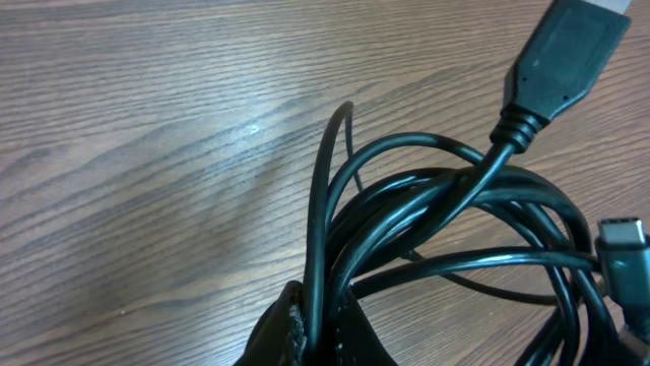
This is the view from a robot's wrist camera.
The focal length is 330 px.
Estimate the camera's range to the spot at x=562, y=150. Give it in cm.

39.0

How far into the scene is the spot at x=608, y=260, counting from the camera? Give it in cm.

9.2

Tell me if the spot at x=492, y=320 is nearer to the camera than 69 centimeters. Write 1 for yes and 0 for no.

1

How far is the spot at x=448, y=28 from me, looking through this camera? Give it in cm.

33.5

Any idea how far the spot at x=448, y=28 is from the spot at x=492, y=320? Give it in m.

0.308

